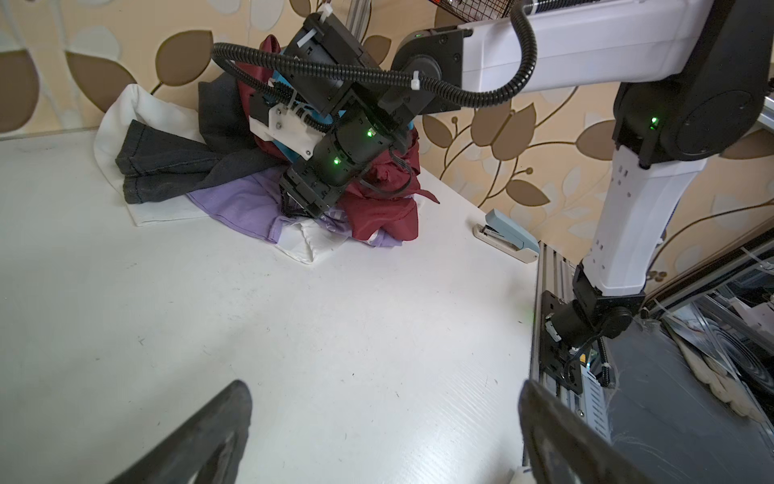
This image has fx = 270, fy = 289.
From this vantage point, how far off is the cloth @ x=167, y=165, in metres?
0.351 metres
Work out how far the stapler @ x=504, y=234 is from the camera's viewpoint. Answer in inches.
23.5 inches
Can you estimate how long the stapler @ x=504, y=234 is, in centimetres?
13.2 centimetres
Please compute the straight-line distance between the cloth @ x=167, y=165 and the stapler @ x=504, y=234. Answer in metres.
0.603 metres
